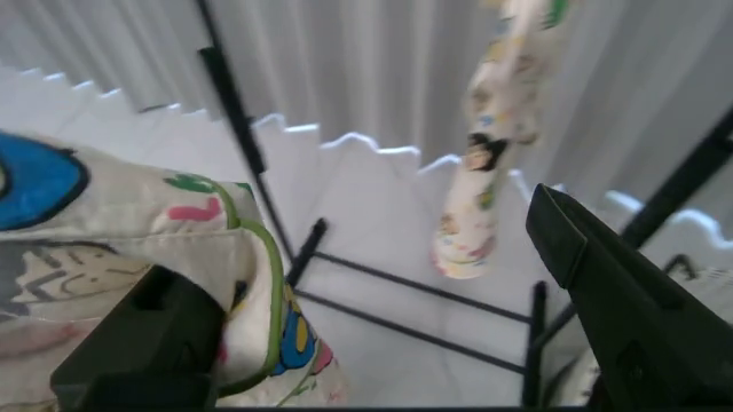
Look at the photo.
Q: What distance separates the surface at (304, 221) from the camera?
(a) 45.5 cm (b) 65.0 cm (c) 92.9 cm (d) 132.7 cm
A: d
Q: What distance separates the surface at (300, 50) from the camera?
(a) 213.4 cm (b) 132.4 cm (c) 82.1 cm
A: b
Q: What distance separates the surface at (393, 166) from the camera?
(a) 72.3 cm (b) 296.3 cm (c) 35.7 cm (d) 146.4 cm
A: d
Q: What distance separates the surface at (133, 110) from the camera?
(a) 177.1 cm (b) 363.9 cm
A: a
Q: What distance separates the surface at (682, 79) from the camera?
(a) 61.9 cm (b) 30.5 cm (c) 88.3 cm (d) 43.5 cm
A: c
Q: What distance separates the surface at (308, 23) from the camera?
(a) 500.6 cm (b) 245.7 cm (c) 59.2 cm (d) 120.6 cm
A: d
